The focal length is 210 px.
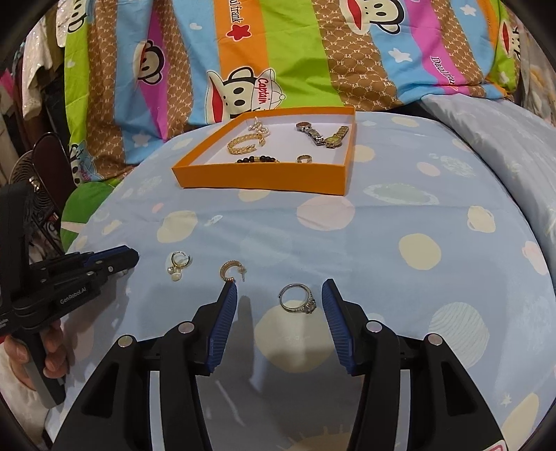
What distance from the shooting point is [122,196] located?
0.31m

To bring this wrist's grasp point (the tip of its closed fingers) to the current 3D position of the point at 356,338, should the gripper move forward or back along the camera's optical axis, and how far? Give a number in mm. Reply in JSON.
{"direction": "back", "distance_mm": 59}

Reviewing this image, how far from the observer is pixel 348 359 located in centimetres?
6.6

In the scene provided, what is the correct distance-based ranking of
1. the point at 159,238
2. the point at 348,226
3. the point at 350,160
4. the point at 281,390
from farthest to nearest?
the point at 350,160
the point at 159,238
the point at 348,226
the point at 281,390

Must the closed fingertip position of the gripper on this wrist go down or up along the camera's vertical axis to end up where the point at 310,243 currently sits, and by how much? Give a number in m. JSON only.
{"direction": "up", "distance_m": 0.029}

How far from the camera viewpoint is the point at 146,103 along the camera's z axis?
514mm

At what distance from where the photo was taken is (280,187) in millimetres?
207

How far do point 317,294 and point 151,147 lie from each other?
27.83 inches

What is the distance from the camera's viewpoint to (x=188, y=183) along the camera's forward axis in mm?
249

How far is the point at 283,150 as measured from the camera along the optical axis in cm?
27.6

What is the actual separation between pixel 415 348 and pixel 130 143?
30.98 inches

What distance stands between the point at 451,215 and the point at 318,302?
0.471 ft

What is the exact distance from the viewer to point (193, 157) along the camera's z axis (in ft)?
0.88

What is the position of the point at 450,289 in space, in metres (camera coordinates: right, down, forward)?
(0.116, 0.038, 0.108)

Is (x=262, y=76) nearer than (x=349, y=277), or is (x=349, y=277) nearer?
(x=349, y=277)

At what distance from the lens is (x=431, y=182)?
17.9 centimetres

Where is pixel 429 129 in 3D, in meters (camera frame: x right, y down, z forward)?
(0.259, -0.180, 0.271)

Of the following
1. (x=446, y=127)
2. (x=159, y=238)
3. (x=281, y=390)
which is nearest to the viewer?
(x=281, y=390)

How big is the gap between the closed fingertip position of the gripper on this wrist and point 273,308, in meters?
0.01

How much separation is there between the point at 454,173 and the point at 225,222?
26.3cm

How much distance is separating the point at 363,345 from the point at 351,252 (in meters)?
0.09

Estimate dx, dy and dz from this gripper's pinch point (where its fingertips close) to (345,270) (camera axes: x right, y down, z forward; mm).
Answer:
(44, -12, 10)

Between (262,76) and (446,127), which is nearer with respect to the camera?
(446,127)

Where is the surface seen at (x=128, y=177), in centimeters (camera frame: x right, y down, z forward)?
(-32.3, -12.0, 36.9)

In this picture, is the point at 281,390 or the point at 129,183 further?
the point at 129,183

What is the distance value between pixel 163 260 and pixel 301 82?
0.51m

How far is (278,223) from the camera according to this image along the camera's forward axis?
0.18m
